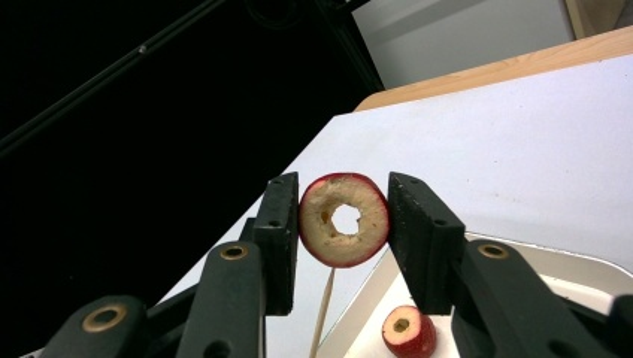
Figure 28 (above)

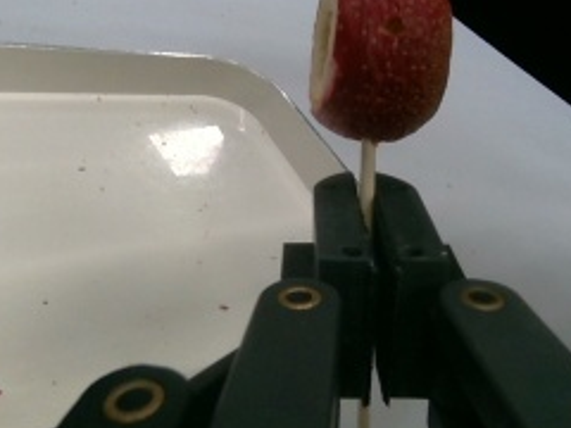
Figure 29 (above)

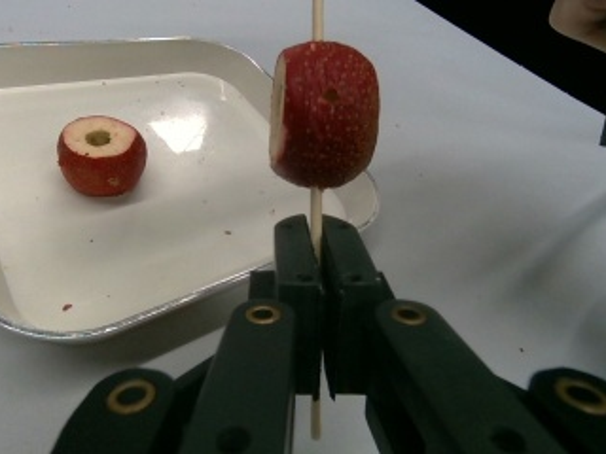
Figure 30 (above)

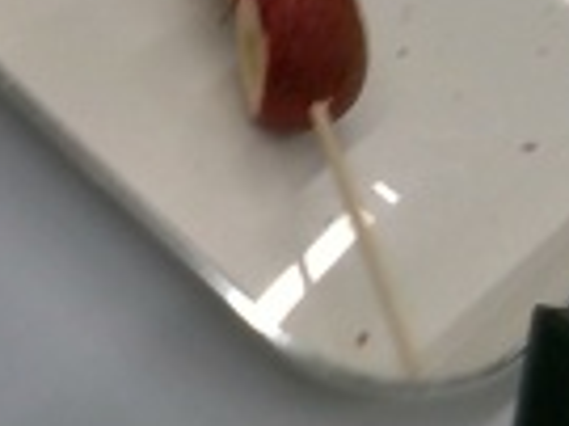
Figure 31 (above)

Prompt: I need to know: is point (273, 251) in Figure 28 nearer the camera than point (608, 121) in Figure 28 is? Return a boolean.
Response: True

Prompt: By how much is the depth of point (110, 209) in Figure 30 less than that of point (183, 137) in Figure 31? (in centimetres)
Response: 4.7

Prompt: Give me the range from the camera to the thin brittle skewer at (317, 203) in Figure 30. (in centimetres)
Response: 9.0

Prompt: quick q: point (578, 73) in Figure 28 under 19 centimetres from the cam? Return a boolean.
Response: False

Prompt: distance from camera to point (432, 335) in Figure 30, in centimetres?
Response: 6.5

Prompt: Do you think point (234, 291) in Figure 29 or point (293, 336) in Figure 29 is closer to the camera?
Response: point (293, 336) in Figure 29

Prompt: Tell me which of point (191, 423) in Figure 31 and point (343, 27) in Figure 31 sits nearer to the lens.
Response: point (191, 423) in Figure 31

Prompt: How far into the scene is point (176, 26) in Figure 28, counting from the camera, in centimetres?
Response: 103.2

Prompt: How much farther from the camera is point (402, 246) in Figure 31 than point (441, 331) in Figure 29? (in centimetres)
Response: 12.3

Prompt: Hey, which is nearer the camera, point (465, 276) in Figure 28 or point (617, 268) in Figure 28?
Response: point (465, 276) in Figure 28

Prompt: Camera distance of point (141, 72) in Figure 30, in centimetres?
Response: 21.1

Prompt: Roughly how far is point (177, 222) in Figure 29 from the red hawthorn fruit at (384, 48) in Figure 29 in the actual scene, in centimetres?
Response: 11.8

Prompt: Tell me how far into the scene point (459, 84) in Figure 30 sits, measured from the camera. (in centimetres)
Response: 34.7

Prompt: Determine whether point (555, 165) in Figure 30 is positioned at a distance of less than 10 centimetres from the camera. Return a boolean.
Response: False

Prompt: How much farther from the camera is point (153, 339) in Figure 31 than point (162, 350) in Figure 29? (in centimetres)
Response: 2.7

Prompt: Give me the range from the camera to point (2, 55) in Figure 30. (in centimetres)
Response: 16.8

